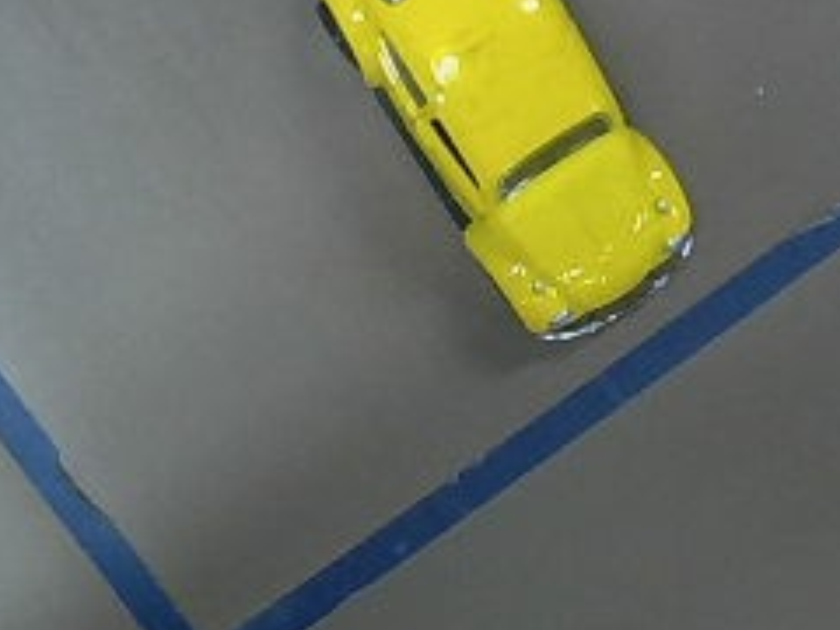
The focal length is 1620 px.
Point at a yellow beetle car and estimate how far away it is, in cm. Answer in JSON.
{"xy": [565, 201], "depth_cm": 36.2}
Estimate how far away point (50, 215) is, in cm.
38.3
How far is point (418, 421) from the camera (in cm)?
39.6
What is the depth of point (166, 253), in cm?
38.6
